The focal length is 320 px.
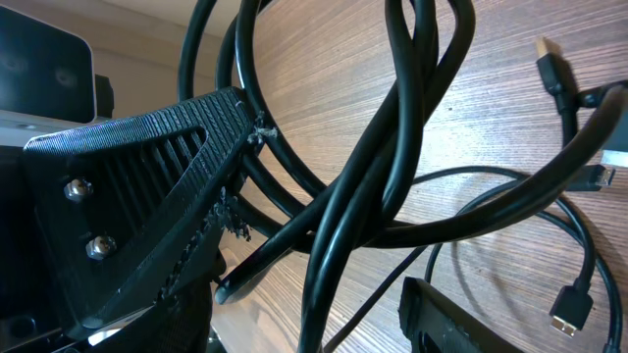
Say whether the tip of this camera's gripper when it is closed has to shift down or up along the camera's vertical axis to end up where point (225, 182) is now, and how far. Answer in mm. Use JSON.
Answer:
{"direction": "up", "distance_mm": 33}

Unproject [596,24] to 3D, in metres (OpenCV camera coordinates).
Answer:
(0.192, -0.102, 0.212)

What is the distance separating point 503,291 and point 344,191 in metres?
0.238

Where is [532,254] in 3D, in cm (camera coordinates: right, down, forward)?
(16.5, 5.8, 23.4)

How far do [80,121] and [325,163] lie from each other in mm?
346

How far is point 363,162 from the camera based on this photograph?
81 mm

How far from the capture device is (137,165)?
0.100 meters

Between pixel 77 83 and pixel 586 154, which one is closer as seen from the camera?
pixel 586 154

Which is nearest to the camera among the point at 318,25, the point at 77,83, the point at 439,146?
the point at 77,83

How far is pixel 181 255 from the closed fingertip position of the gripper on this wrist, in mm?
44

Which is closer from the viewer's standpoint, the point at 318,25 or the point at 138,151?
the point at 138,151

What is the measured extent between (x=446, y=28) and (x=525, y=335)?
10.80 inches

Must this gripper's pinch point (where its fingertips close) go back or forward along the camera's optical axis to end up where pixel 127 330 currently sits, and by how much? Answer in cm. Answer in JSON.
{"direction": "back", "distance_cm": 3.4}

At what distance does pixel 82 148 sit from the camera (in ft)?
0.331

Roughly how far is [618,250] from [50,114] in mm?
316

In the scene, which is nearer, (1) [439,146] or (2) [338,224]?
(2) [338,224]

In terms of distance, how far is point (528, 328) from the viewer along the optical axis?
0.233 m

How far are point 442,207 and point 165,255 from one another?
26.5 centimetres

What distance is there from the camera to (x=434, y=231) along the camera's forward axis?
0.267 ft

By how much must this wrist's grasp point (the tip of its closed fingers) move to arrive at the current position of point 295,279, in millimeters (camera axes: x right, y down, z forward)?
(-24, 134, 420)

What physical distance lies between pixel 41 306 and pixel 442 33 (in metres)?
0.352

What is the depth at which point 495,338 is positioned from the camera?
0.060 metres

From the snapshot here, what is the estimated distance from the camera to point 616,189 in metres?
0.198

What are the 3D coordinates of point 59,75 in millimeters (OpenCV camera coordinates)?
(-111, -44, 139)

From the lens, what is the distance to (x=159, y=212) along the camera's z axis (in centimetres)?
9.4

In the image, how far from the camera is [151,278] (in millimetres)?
99

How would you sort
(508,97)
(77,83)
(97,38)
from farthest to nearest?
(97,38), (508,97), (77,83)
